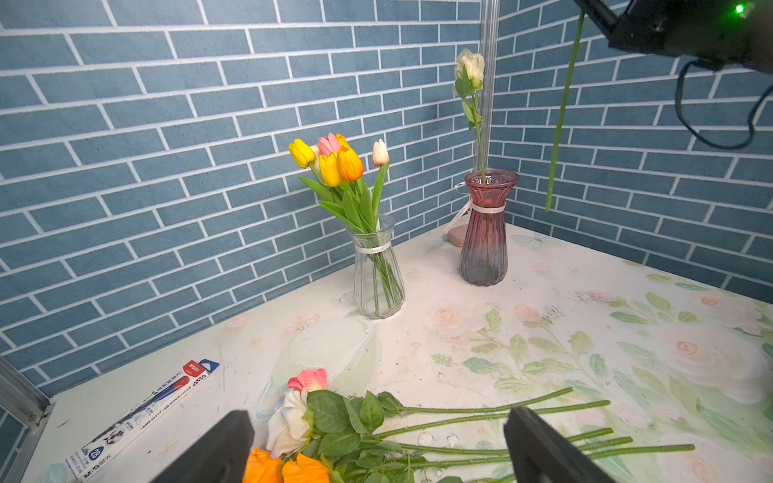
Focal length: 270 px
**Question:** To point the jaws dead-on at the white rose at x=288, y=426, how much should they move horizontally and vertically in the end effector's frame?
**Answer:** Left: 10.7 centimetres and down: 22.6 centimetres.

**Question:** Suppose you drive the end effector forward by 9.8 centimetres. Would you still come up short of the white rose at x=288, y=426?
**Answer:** Yes.

